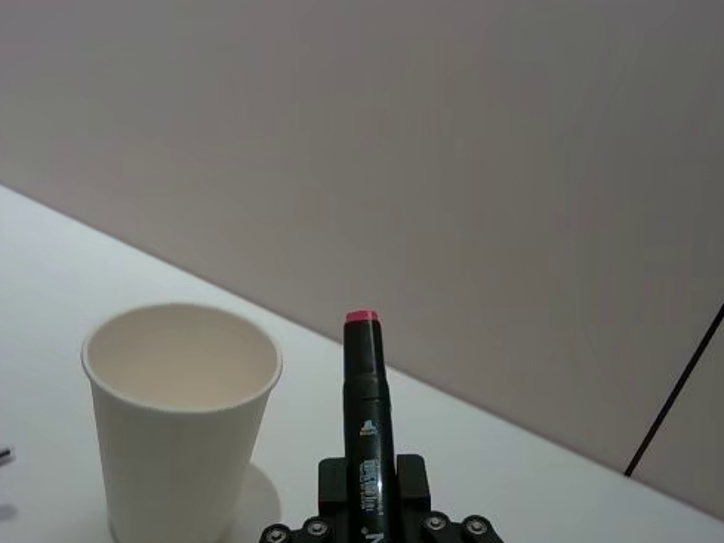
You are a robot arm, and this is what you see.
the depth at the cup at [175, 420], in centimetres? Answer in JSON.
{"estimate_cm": 23.6}
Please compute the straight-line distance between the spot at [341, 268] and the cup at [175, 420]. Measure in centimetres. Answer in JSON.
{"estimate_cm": 26.6}
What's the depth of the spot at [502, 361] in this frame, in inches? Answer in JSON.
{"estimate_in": 17.9}
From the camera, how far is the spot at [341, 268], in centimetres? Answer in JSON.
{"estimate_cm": 48.8}
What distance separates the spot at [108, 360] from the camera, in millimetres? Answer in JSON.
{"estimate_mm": 271}
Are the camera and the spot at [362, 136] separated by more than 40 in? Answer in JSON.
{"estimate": false}
